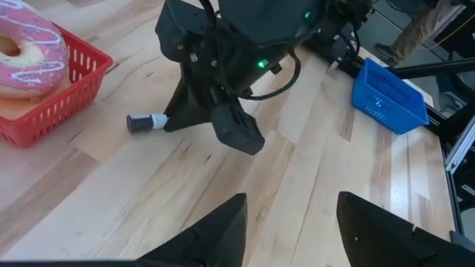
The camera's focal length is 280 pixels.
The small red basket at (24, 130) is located 24.9 cm from the end effector's fingertips.
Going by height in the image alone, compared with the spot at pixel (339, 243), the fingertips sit higher.
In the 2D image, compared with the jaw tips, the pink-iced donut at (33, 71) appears higher.
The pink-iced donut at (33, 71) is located 25.2 cm from the end effector's fingertips.
